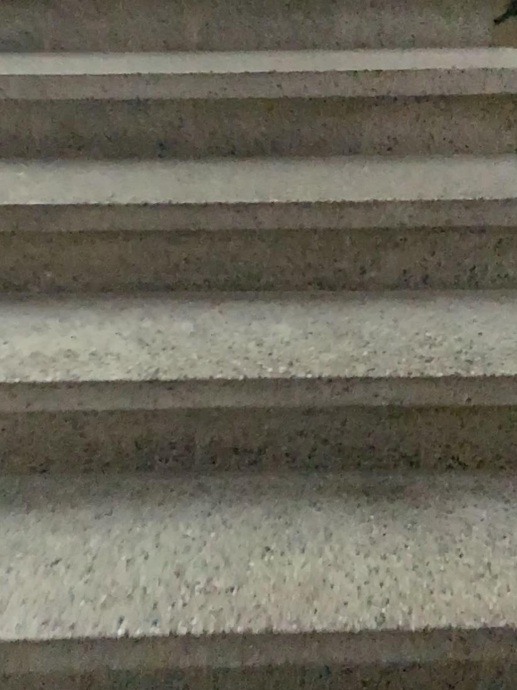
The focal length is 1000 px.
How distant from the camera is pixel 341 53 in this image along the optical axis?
72.3 inches

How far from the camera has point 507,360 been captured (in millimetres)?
1381

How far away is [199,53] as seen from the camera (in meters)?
1.88

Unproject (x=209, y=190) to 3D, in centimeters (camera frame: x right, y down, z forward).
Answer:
(-8, -25, 160)

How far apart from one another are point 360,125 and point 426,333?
1.71 ft

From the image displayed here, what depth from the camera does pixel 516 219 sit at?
159 centimetres

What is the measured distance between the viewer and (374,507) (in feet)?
4.38

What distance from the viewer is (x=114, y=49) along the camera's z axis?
203 cm

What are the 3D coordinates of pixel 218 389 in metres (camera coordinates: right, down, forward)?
(-0.05, 0.06, 1.35)

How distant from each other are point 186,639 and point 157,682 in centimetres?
9

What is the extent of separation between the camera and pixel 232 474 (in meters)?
1.40

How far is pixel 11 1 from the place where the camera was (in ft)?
6.66

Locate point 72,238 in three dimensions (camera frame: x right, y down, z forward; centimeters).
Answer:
(-29, -17, 156)

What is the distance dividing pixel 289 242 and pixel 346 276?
0.36ft

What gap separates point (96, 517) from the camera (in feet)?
4.25

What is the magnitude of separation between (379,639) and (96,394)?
1.56ft
